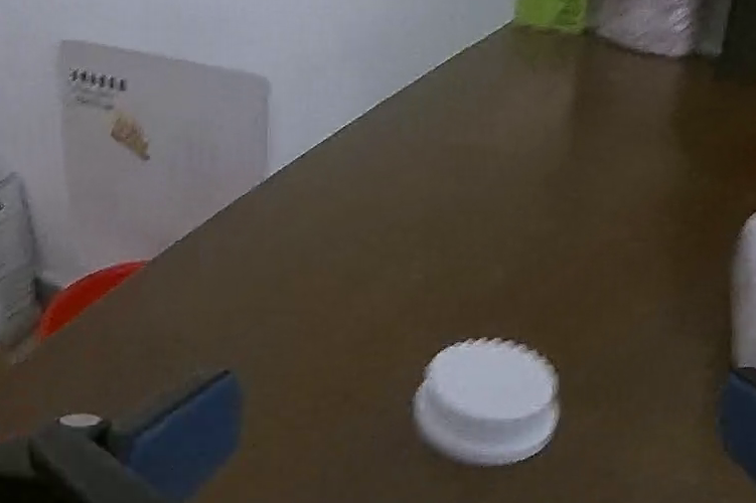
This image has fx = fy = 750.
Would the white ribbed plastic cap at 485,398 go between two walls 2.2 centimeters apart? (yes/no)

no

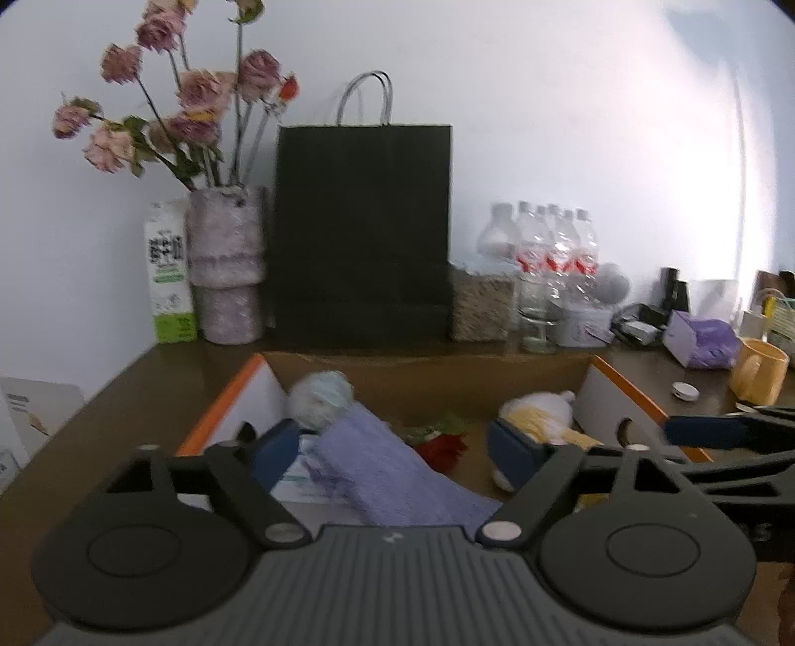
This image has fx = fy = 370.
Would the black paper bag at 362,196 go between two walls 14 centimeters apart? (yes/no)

no

